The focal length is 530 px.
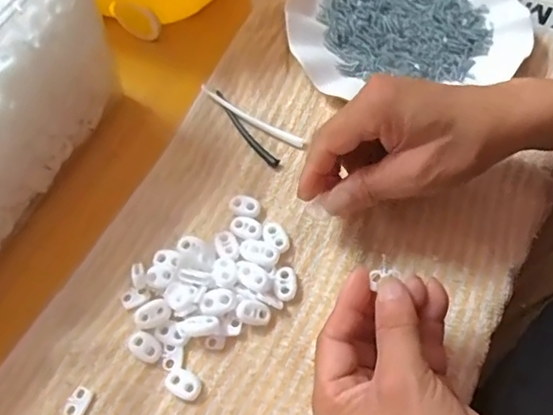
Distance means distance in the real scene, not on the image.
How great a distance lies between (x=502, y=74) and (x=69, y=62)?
0.306 m

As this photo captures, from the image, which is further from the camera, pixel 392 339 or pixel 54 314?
pixel 54 314

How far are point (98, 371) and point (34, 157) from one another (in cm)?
14.7

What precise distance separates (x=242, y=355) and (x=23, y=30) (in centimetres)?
23.2

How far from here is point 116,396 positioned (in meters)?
0.330

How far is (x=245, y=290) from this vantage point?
338mm

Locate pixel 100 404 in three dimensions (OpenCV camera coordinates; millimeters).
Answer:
(-106, 119, 329)

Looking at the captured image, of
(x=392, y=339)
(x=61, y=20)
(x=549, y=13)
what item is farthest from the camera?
(x=549, y=13)

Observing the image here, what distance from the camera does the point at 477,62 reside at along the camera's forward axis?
39.3 cm

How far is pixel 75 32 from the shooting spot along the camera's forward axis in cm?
34.2

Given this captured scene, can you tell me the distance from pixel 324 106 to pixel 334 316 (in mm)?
183

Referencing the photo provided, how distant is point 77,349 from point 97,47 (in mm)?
201

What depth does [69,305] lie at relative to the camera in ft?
1.174

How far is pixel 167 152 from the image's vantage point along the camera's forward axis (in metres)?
0.401

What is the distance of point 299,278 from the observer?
1.145ft

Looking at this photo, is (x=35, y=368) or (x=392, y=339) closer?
(x=392, y=339)

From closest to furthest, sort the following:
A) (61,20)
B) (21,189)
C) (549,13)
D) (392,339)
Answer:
(392,339)
(61,20)
(21,189)
(549,13)

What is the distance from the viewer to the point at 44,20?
317 mm

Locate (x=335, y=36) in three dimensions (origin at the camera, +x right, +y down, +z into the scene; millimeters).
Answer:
(48, -138, 419)

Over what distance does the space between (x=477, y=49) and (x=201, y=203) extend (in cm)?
24.4

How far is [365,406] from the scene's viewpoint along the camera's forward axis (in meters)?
0.251

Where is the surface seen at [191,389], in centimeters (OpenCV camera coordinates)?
(-5.0, 10.9, 32.1)

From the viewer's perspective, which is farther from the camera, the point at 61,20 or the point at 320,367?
the point at 61,20
